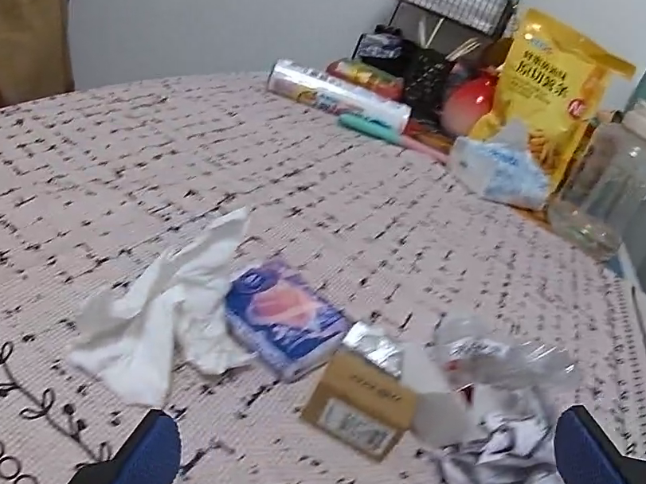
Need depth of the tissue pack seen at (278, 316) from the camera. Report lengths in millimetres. 255 mm
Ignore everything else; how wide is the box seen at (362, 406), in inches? 1.8 in
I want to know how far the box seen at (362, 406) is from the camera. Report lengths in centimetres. 21.6 cm
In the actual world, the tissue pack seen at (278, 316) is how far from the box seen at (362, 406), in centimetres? 7.0 cm
